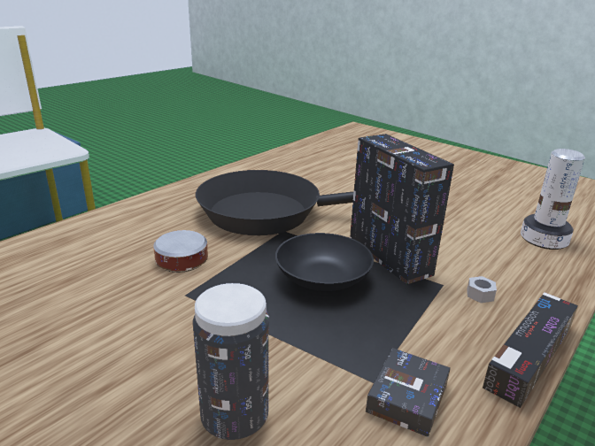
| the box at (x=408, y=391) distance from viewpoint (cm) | 55.0 |
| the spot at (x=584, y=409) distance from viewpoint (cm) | 140.6 |
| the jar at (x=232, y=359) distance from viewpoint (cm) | 46.6 |
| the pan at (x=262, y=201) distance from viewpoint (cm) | 104.0 |
